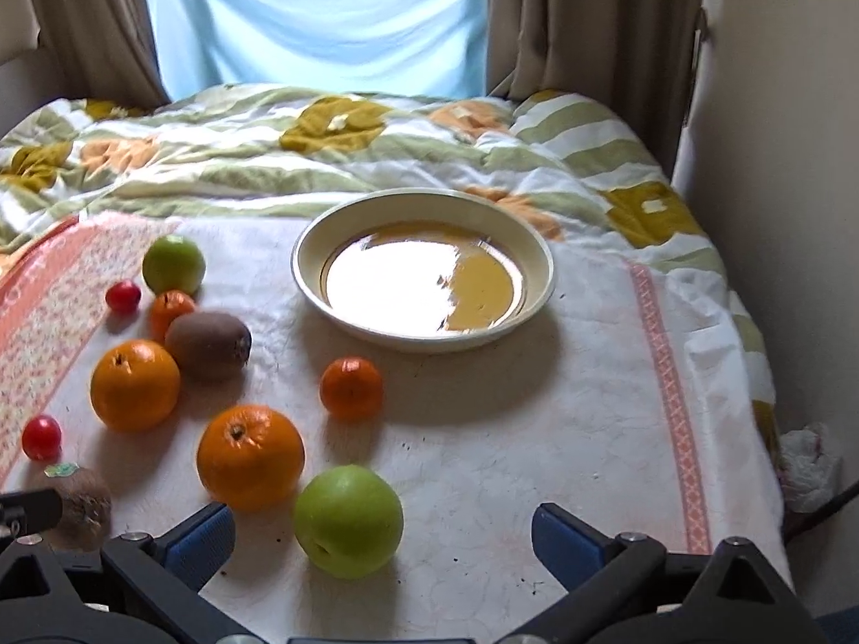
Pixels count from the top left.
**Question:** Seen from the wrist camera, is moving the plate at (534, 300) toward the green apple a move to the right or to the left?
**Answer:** left

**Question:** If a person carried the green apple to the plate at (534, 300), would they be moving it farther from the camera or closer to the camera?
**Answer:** farther

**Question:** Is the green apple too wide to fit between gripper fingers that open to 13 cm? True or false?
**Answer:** false

